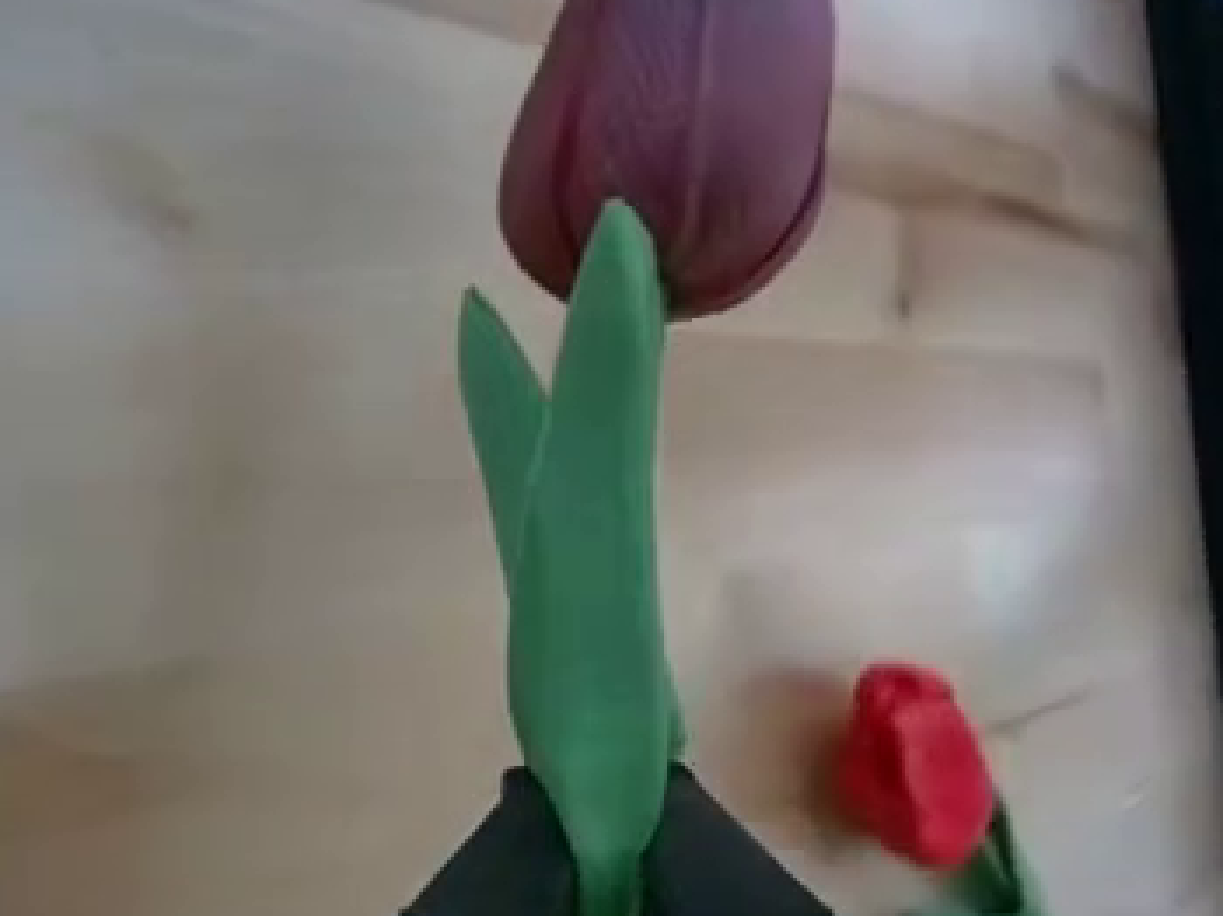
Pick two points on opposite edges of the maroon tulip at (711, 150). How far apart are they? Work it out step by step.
Physical size ≈ 3.2 cm
Edge pixels: (508, 150), (822, 150)
Size in the image = 822 − 508 = 314 px
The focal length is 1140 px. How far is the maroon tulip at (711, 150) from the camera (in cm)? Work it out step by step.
Depth = focal length × physical size / size in the image = 1140 × 3.2 / 314 = 11.6 cm
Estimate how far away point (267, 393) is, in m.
0.144
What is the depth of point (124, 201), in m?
0.132
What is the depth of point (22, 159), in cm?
12.4
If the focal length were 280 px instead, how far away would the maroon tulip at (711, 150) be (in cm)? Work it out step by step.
Depth = focal length × physical size / size in the image = 280 × 3.2 / 314 = 2.9 cm
